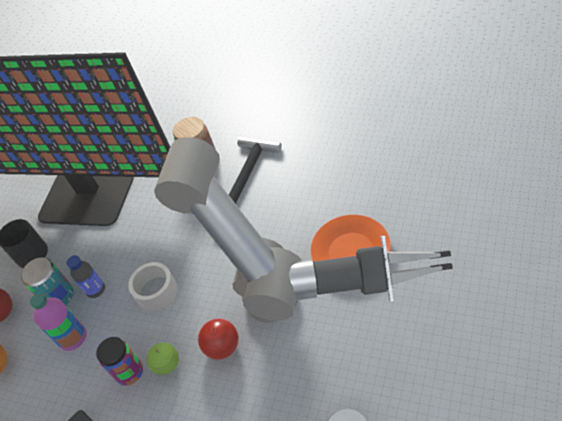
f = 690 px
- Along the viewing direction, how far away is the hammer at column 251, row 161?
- Roughly 5 feet.
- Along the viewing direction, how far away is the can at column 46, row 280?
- Roughly 5 feet.
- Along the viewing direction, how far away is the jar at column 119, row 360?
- Roughly 4 feet.
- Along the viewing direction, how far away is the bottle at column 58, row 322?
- Roughly 5 feet.
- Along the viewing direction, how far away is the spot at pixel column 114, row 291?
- Roughly 5 feet.
